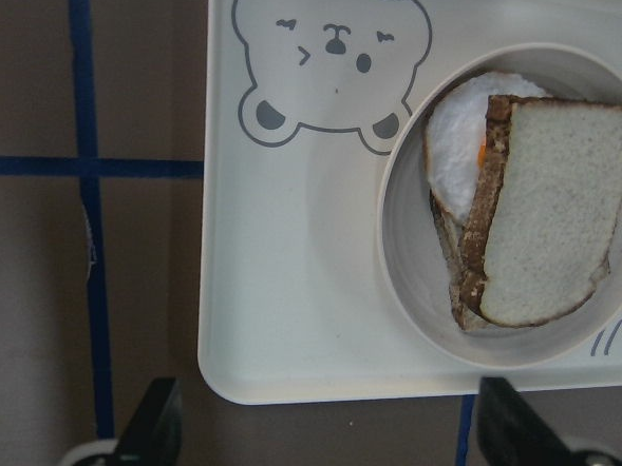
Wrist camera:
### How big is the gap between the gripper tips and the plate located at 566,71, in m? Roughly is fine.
0.23 m

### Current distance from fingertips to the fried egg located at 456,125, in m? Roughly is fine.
0.17 m

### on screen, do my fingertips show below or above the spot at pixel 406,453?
above

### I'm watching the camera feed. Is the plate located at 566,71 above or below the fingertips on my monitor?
above

